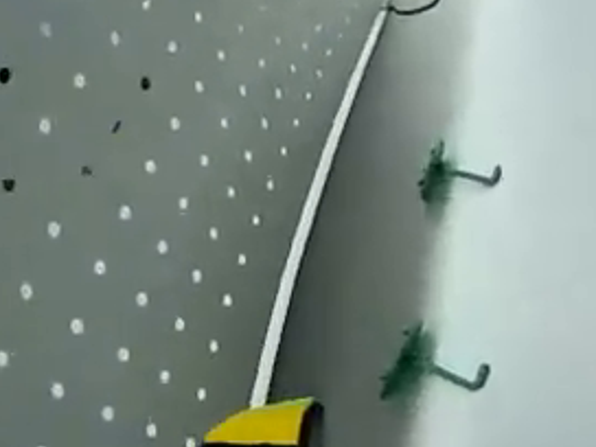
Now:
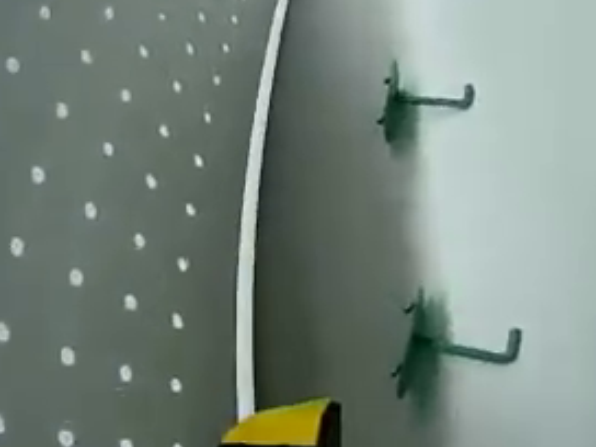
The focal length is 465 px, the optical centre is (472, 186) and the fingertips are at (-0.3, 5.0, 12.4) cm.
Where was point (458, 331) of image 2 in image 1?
[441, 356]
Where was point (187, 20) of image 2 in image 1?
[258, 66]
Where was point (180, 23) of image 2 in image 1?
[252, 67]
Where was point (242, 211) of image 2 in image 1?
[286, 259]
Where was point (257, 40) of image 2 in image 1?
[332, 96]
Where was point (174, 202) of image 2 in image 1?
[228, 249]
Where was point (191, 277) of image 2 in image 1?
[233, 312]
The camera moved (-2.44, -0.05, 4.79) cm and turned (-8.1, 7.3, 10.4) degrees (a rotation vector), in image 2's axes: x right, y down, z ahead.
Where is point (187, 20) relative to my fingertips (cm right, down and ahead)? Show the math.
Same point in image 1: (258, 66)
Lens distortion: too large to triangulate
Depth by eye ≈ 19.1 cm
Right of the camera ≈ -14.4 cm
Down from the camera ≈ -8.3 cm
Offset = (right, down, depth) - fingertips = (-14.4, -8.3, 19.1) - (-0.3, 5.0, 12.4) = (-14.1, -13.3, 6.7) cm
Would the fingertips close on that exact spot? no
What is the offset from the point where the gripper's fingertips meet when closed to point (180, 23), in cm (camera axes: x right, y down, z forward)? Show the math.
Same point in image 1: (252, 67)
Lens distortion: too large to triangulate
Depth by eye ≈ 18.5 cm
Right of the camera ≈ -14.3 cm
Down from the camera ≈ -8.0 cm
Offset = (right, down, depth) - fingertips = (-14.3, -8.0, 18.5) - (-0.3, 5.0, 12.4) = (-14.0, -13.0, 6.1) cm
Would the fingertips close on that exact spot? no
